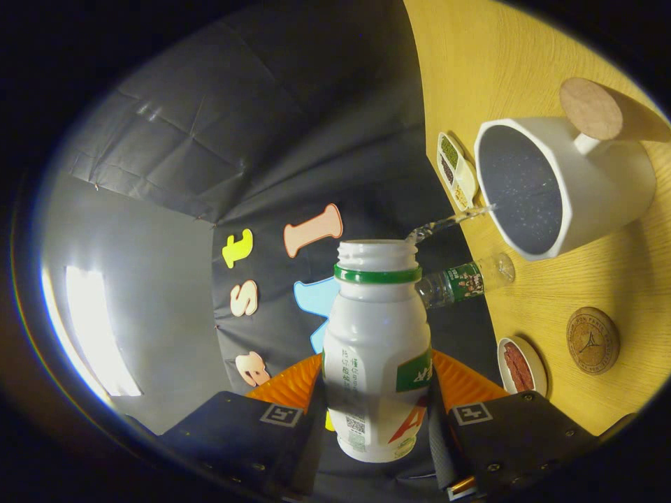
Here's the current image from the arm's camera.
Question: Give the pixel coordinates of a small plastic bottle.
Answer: (466, 281)

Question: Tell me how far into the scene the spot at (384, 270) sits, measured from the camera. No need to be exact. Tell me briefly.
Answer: About 92 millimeters.

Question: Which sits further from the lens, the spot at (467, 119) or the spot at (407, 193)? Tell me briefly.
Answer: The spot at (407, 193) is more distant.

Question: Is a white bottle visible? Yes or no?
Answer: yes

